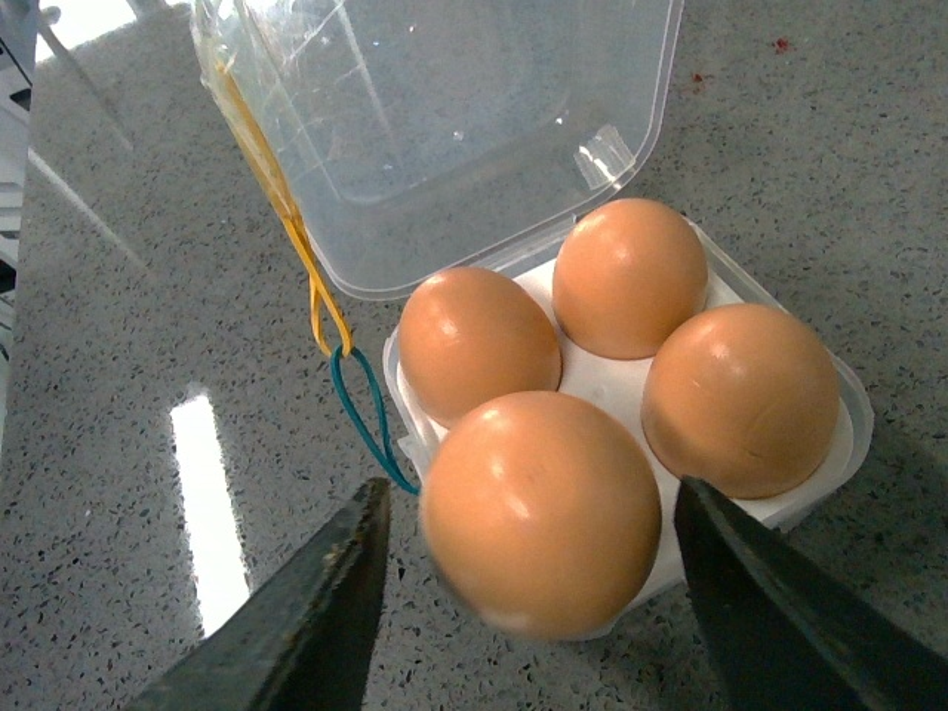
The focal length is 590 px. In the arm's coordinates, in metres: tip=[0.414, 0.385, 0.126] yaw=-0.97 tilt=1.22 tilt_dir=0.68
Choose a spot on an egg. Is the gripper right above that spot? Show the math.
Egg: pixel (541, 511)
Going straight down, the gripper lands at: (521, 495)
Gap right in the picture ≈ 0.004 m
Gap up in the picture ≈ -0.008 m
Picture right, in the arm's axes = (cos(yaw), sin(yaw)) = (cos(-0.97), sin(-0.97)) = (0.565, -0.825)
Picture up, in the arm's axes = (-sin(yaw), cos(yaw)) = (0.825, 0.565)
Move = gap right · picture right + gap up · picture up = 0.004 · (0.565, -0.825) + (-0.008) · (0.825, 0.565) = (-0.004, -0.008) m
Target = tip + move = (0.414, 0.385) + (-0.004, -0.008) = (0.410, 0.377) m
Length of the move = √((-0.004)² + (-0.008)²) = 0.009 m
Lined up (within 0.02 m)? 0.009 < 0.02, so yes
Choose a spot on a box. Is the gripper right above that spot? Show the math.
Box: pixel (845, 446)
Going straight down, the gripper lands at: (521, 495)
Gap right in the picture ≈ 0.067 m
Gap up in the picture ≈ 0.020 m
Picture right, in the arm's axes = (cos(yaw), sin(yaw)) = (cos(-0.97), sin(-0.97)) = (0.565, -0.825)
Picture up, in the arm's axes = (-sin(yaw), cos(yaw)) = (0.825, 0.565)
Move = gap right · picture right + gap up · picture up = 0.067 · (0.565, -0.825) + 0.020 · (0.825, 0.565) = (0.054, -0.044) m
Target = tip + move = (0.414, 0.385) + (0.054, -0.044) = (0.468, 0.341) m
Length of the move = √(0.054² + (-0.044)²) = 0.070 m
Lined up (within 0.02 m)? 0.070 ≥ 0.02, so no
